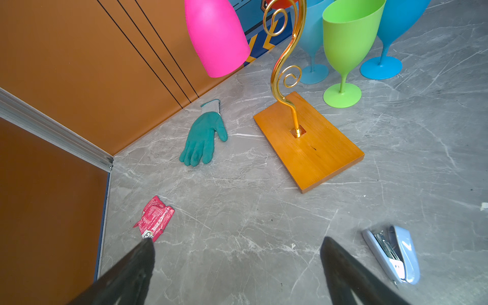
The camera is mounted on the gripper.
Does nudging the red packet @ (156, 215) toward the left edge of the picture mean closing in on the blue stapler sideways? no
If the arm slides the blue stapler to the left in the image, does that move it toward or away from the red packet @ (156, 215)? toward
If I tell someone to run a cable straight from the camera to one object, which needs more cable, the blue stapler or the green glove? the green glove
